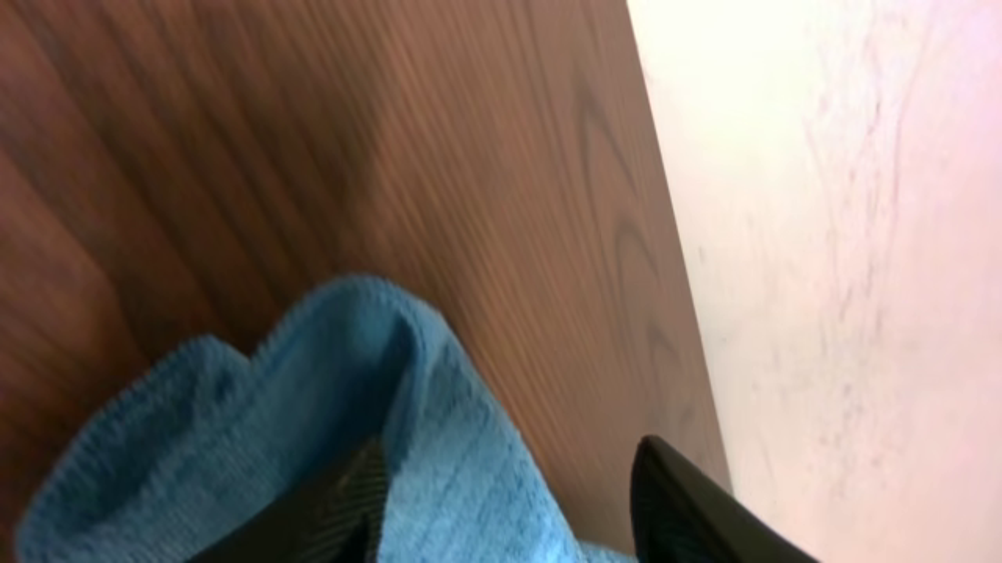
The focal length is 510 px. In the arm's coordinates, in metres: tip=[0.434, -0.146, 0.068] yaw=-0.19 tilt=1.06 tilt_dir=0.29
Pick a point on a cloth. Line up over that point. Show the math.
Cloth: pixel (227, 424)
Where the gripper would land: (255, 397)
Offset right in the picture ≈ -0.016 m
Offset up in the picture ≈ 0.000 m
Picture right, in the arm's axes = (cos(yaw), sin(yaw)) = (cos(-0.19), sin(-0.19)) = (0.982, -0.189)
Picture up, in the arm's axes = (-sin(yaw), cos(yaw)) = (0.189, 0.982)
Move = offset right × picture right + offset up × picture up = -0.016 × (0.982, -0.189) + 0.000 × (0.189, 0.982) = (-0.016, 0.003) m
Target = tip + move = (0.434, -0.146) + (-0.016, 0.003) = (0.418, -0.143) m
Distance to move = √((-0.016)² + 0.003²) = 0.016 m
Lined up before moving (within 0.02 m)? 0.016 < 0.02, so yes
